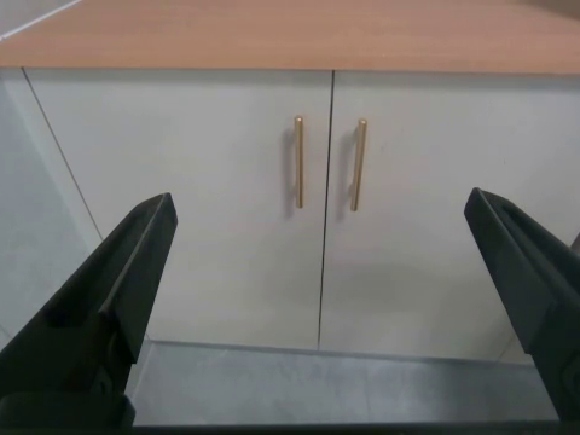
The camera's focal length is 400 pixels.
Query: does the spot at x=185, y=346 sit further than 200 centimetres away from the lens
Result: No
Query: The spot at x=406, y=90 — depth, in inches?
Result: About 19.0 inches
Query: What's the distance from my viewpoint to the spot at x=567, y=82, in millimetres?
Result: About 457 millimetres
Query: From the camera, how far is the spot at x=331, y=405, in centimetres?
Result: About 91.8 centimetres
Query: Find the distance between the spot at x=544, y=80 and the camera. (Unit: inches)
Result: About 18.0 inches
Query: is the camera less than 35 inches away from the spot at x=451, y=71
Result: Yes
